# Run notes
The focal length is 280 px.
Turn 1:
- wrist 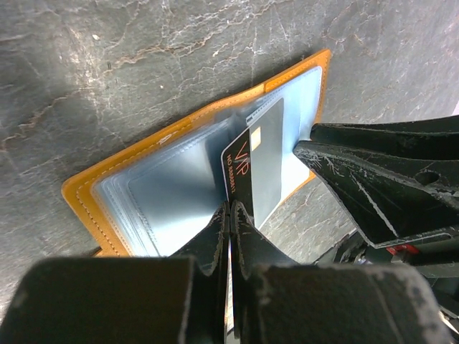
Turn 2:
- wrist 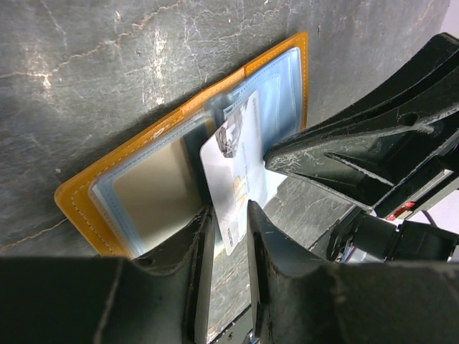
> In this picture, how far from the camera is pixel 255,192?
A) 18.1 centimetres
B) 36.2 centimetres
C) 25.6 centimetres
A)
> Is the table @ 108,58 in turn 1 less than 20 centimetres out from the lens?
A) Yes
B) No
A)
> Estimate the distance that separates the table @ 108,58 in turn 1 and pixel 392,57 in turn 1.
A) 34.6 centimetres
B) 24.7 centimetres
B)
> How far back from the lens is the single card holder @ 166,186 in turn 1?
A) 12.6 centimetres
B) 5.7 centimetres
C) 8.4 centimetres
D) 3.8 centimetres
A)
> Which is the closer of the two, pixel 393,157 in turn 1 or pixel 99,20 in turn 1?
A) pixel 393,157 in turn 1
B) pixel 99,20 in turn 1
B)
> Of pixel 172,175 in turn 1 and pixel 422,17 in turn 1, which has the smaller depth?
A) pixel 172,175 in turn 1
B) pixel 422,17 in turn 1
A)
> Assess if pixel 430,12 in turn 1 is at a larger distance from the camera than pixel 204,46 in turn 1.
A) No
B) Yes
B)
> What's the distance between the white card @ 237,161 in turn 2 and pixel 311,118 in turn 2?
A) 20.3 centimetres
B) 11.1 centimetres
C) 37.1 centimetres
B)
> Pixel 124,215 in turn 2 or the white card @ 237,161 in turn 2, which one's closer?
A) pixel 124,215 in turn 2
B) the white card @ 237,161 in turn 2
A)
